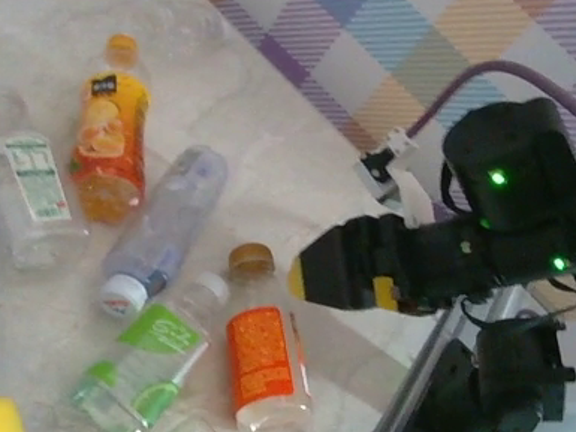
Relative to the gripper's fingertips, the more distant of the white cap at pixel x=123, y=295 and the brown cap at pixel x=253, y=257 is the brown cap.
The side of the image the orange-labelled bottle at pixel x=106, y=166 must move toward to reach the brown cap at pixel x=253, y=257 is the right.
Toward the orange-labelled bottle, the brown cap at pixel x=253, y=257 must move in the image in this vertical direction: up.
